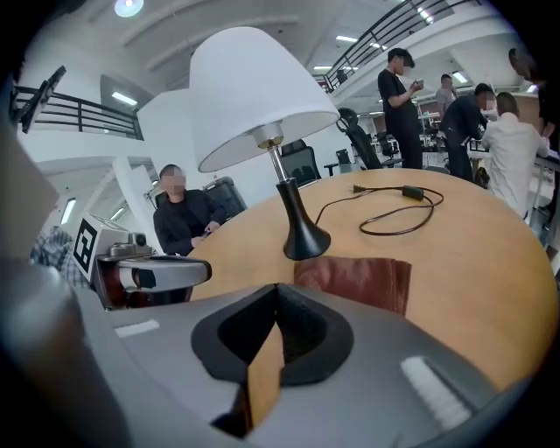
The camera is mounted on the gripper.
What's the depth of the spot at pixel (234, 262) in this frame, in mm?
299 millimeters
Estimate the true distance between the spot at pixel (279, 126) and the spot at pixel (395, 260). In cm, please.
24.4 centimeters
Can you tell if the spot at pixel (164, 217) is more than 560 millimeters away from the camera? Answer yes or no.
yes
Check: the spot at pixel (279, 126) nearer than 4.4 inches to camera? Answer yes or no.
no
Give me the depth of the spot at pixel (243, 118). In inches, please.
3.5 inches
